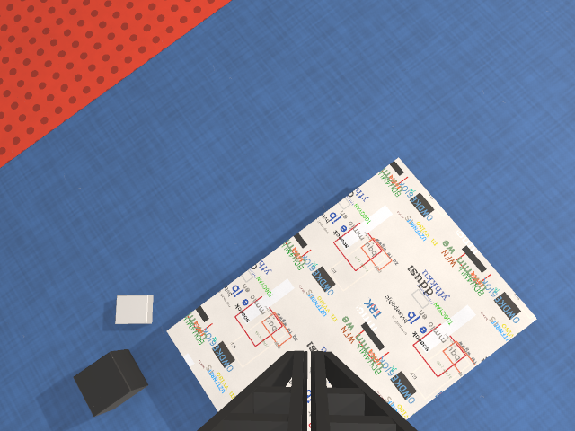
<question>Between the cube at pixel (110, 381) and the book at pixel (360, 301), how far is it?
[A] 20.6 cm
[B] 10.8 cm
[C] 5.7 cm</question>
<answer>A</answer>
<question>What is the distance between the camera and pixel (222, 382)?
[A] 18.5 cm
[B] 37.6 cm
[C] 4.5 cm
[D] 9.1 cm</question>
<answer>B</answer>
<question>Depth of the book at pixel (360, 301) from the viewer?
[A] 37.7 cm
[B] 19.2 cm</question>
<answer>A</answer>
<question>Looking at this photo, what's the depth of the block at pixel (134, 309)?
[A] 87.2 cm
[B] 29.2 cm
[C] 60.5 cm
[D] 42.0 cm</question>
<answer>D</answer>
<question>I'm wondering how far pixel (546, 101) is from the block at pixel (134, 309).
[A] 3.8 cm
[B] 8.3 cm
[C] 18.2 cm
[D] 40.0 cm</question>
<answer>D</answer>
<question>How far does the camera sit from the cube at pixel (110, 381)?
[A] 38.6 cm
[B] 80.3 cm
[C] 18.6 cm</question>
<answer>A</answer>
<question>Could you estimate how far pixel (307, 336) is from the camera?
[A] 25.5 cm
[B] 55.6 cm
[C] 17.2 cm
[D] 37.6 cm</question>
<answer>D</answer>
